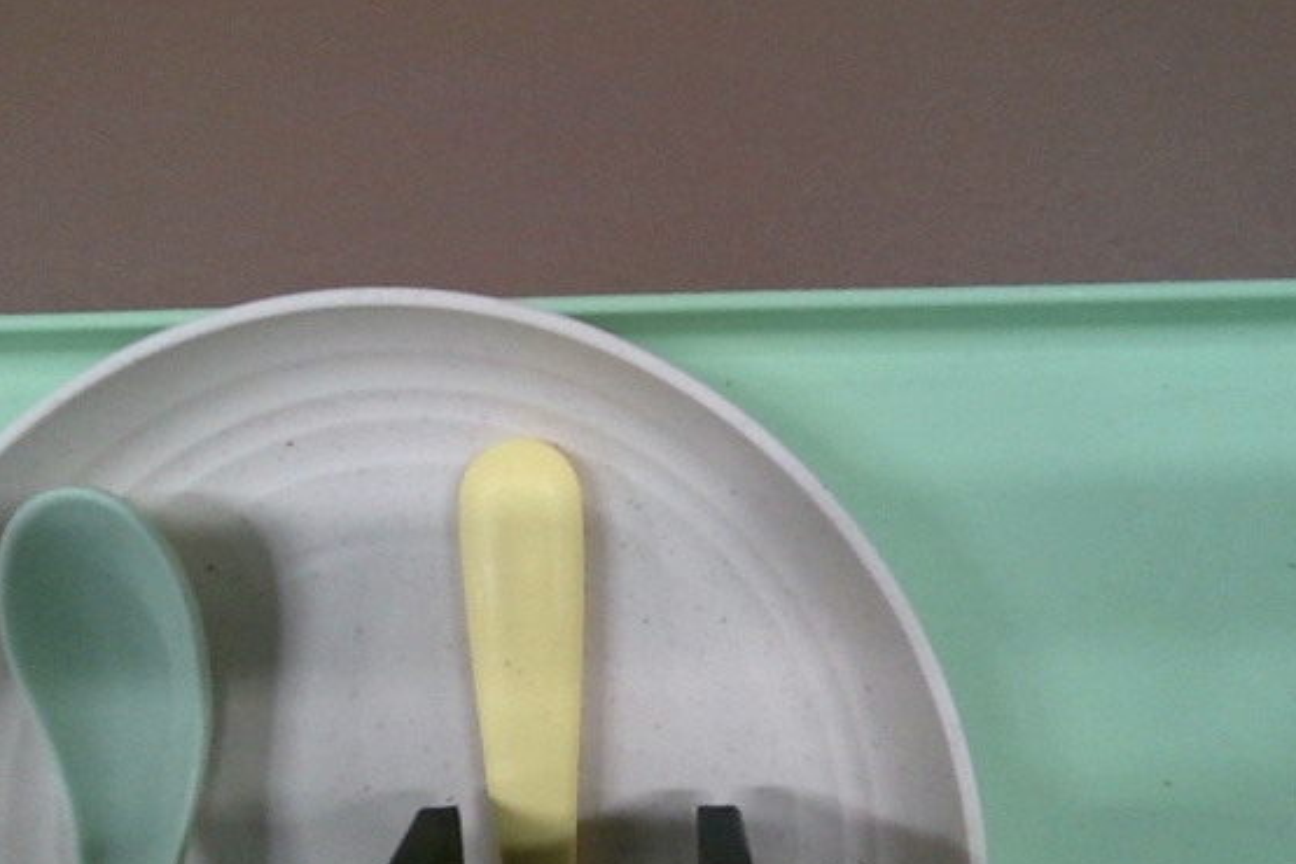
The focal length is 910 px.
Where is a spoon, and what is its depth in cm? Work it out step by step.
Location: (96, 608)
Edges: (45, 736), (209, 689)
Apparent size = √((209 − 45)² + (736 − 689)²) = 171 px
True size ≈ 3.1 cm
Depth = focal length × true size ÷ apparent size = 910 × 3.1 ÷ 171 = 16.5 cm
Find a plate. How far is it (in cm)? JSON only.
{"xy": [297, 433], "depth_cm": 16.8}
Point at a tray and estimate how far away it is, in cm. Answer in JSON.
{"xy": [1112, 486], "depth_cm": 16.7}
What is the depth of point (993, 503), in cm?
16.8
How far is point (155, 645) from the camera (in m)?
0.16
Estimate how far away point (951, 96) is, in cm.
17.2
